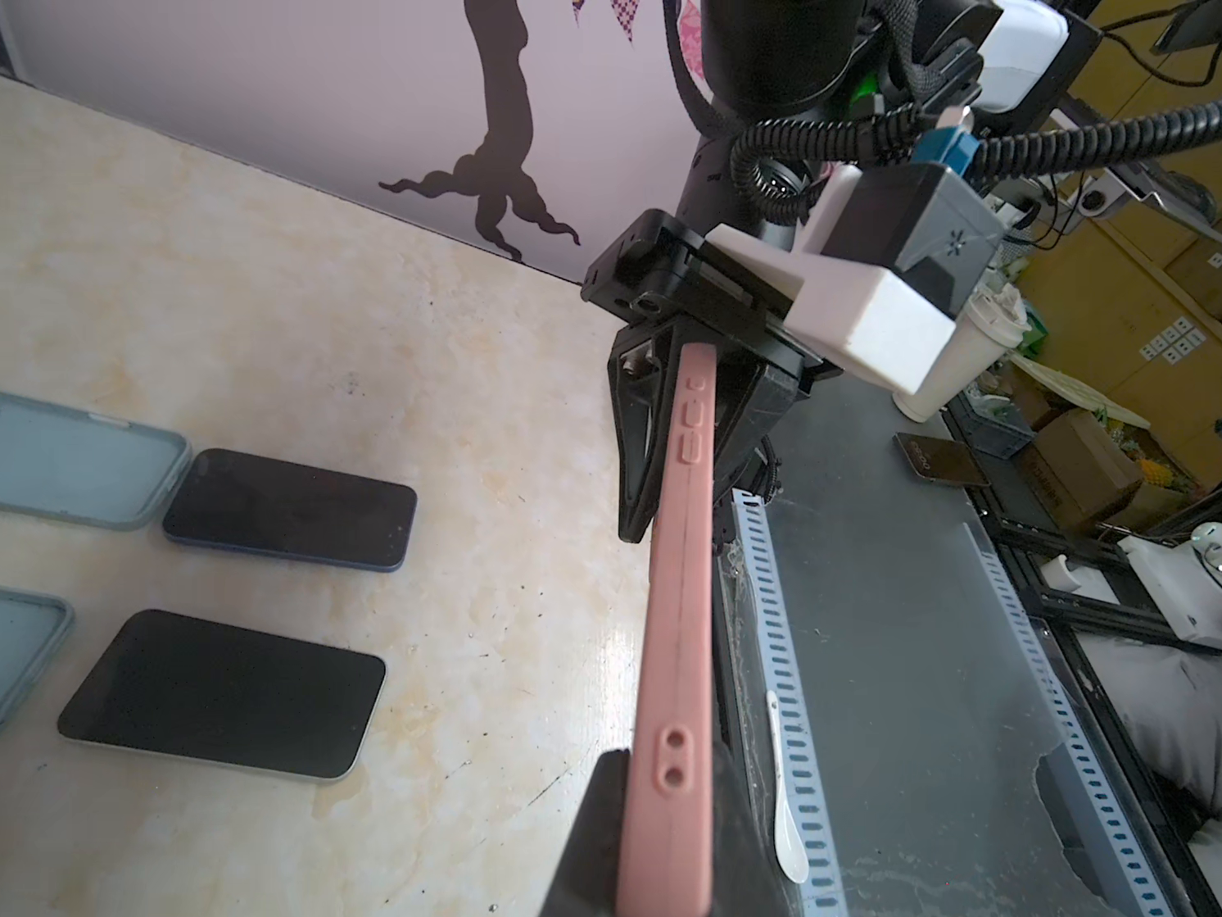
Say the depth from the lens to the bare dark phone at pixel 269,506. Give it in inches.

15.2

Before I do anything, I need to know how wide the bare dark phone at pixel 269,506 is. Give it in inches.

2.7

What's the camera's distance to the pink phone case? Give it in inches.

2.5

